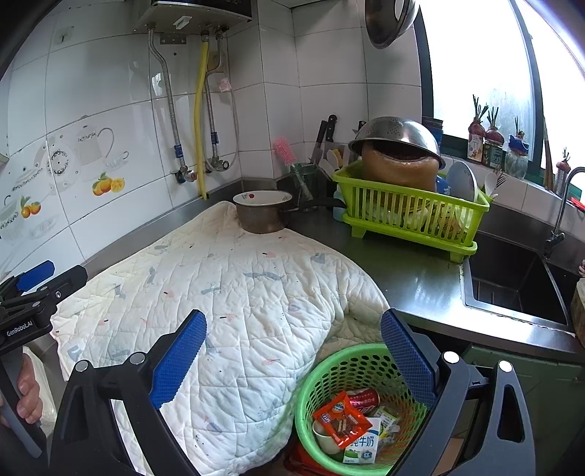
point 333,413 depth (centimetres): 34.8
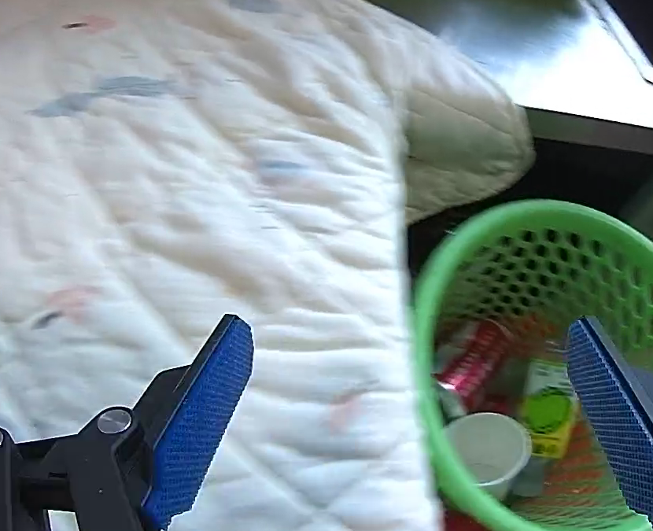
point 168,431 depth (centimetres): 8.3
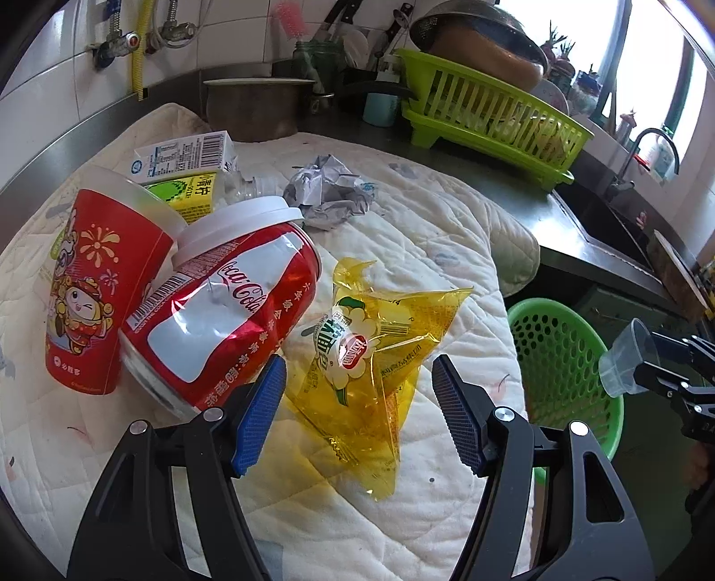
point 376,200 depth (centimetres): 27.9
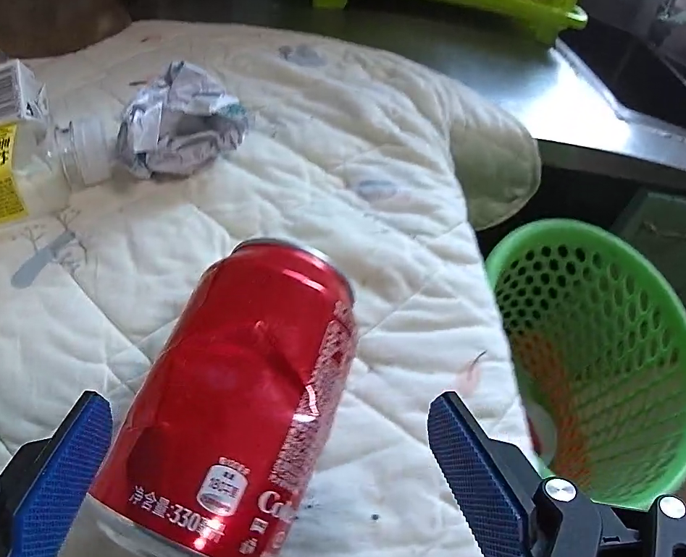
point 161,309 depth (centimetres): 19.6
